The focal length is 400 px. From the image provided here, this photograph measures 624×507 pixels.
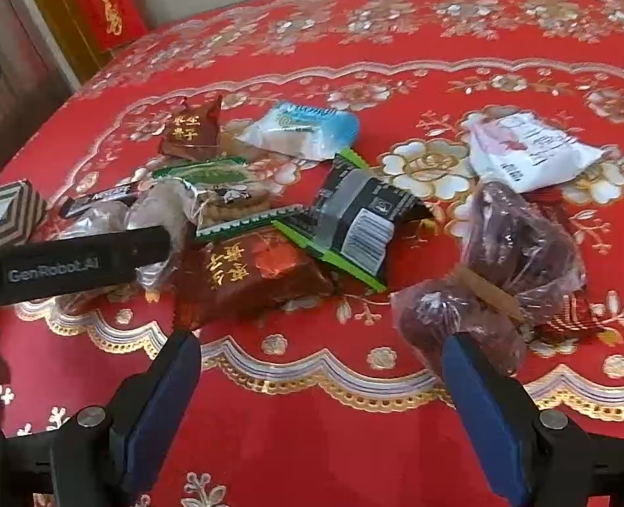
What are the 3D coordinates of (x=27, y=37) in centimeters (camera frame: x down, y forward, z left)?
(-44.2, 59.5, 59.9)

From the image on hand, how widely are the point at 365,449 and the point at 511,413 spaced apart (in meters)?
0.080

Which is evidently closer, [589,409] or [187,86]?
[589,409]

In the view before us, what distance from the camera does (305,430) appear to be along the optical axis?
0.152 meters

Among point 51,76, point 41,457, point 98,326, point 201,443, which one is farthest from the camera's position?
point 51,76

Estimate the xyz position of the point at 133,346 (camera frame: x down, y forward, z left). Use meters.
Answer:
(0.051, 0.200, 0.097)

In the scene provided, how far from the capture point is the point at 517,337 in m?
0.124

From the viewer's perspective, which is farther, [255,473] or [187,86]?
[187,86]

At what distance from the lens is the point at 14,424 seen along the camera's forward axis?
184mm

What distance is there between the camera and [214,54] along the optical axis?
0.436 meters

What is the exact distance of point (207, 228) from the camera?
195 mm

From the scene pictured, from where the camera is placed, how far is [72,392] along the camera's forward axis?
0.190 m

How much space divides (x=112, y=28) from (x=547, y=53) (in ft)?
2.593

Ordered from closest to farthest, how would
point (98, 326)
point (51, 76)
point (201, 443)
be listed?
point (201, 443), point (98, 326), point (51, 76)

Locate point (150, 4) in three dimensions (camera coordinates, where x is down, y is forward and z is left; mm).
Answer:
(-480, 631, 320)

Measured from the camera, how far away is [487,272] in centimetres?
13.2

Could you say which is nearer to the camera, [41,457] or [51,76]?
[41,457]

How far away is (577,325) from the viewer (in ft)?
0.447

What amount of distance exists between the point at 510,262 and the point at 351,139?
13.8 cm

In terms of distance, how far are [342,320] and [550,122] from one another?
0.615 feet

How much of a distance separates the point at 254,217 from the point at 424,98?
0.159 meters

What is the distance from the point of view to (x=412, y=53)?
31.6 cm

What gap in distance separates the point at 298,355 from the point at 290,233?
5.6cm
